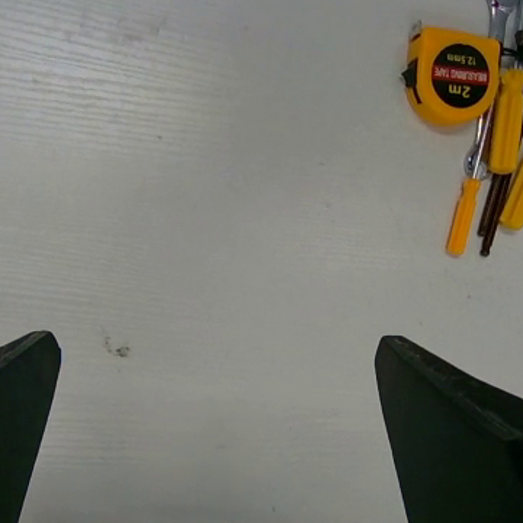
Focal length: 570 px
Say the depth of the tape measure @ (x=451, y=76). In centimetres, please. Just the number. 34.7
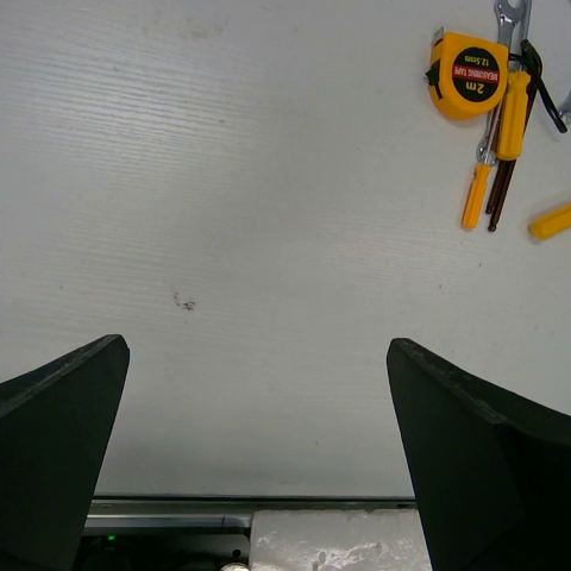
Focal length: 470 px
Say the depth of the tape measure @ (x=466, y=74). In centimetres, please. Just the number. 33.5
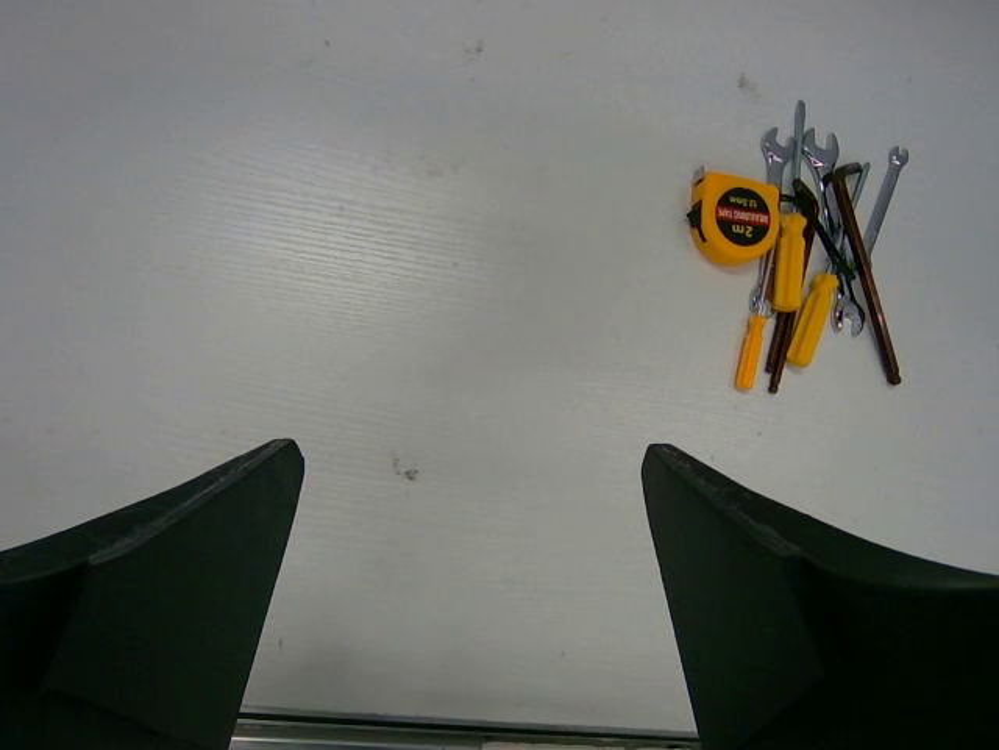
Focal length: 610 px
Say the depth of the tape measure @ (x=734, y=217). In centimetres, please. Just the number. 39.1
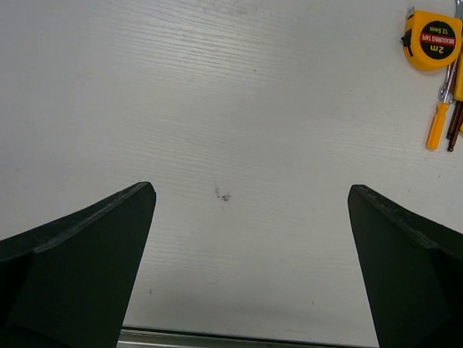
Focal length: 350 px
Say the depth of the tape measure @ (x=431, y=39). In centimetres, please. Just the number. 34.9
